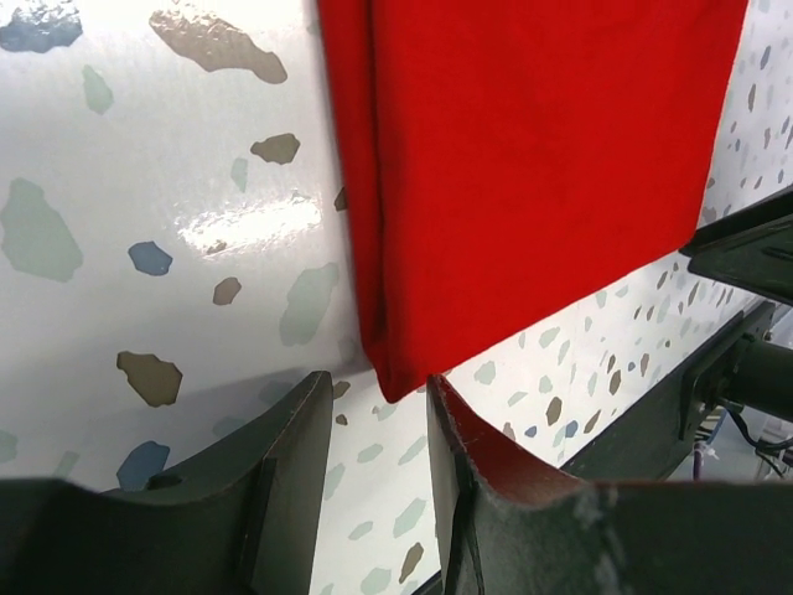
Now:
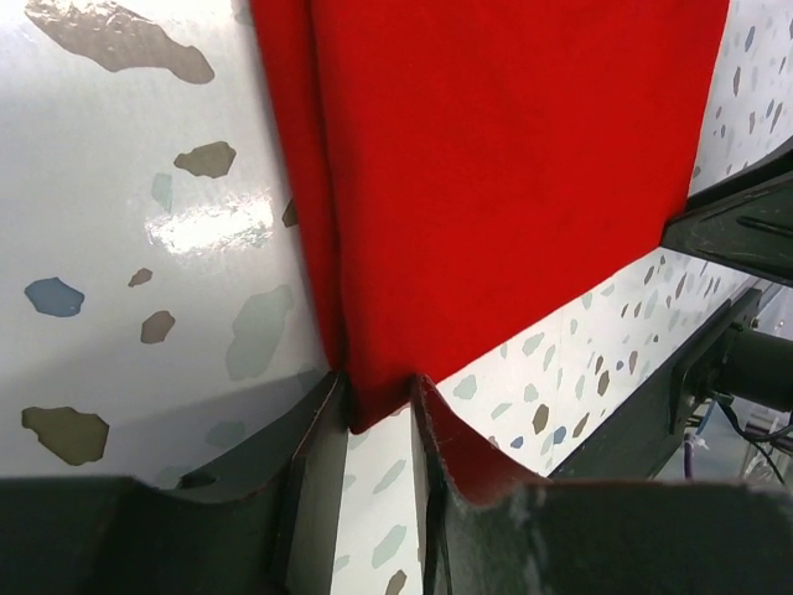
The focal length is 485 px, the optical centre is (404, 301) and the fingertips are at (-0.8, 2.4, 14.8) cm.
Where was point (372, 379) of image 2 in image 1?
[405, 353]
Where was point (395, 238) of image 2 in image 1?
[431, 225]
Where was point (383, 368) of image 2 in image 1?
[415, 344]
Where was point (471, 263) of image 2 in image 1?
[496, 253]
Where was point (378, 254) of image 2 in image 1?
[416, 239]
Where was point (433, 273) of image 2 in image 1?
[462, 259]
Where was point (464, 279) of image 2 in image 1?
[489, 267]
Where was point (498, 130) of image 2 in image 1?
[525, 134]
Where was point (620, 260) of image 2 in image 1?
[633, 262]
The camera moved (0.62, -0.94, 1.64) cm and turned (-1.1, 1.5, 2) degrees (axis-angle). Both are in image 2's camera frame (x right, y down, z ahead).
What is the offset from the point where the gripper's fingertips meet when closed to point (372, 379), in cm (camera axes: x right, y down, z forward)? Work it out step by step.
In image 1: (405, 353)
Lens distortion: small
Without the rotation = (405, 353) rotated by (1.1, -1.5, -2) degrees = (394, 344)
Shift in y = 344 - 379 = -35 px
Pixels from centre = 344 - 301 = 43 px
Depth = (focal length * move down - pixels from centre * move ahead) / shift = (485 * (-0.94) - 43 * 1.64) / (-35) = (-455.9 - 70.52) / (-35) = -526.42 / (-35) = 15.0 cm
Right of the camera = (x - centre x) * depth / focal length = (372 - 404) * 15.0 / 485 = -1.0 cm
Down from the camera = (y - centre y) * depth / focal length = (379 - 301) * 15.0 / 485 = 2.4 cm
Offset = (right, down, depth) - fingertips = (-1.0, 2.4, 15.0) - (-0.8, 2.4, 14.8) = (-0.2, 0.0, 0.2) cm
If I closed now, would that point be between the fingertips? yes
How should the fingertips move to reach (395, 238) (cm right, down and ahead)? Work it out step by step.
In image 1: (431, 225)
Lens distortion: small
Without the rotation = (431, 225) rotated by (1.1, -1.5, -2) degrees = (416, 215)
Shift in y = 215 - 238 = -23 px
Pixels from centre = 215 - 301 = -86 px
Depth = (focal length * move down - pixels from centre * move ahead) / shift = (485 * (-0.94) - (-86) * 1.64) / (-23) = (-455.9 - (-141.04)) / (-23) = -314.86 / (-23) = 13.7 cm
Right of the camera = (x - centre x) * depth / focal length = (395 - 404) * 13.7 / 485 = -0.3 cm
Down from the camera = (y - centre y) * depth / focal length = (238 - 301) * 13.7 / 485 = -1.8 cm
Offset = (right, down, depth) - fingertips = (-0.3, -1.8, 13.7) - (-0.8, 2.4, 14.8) = (0.5, -4.2, -1.1) cm
If I closed now, would that point be between the fingertips? no
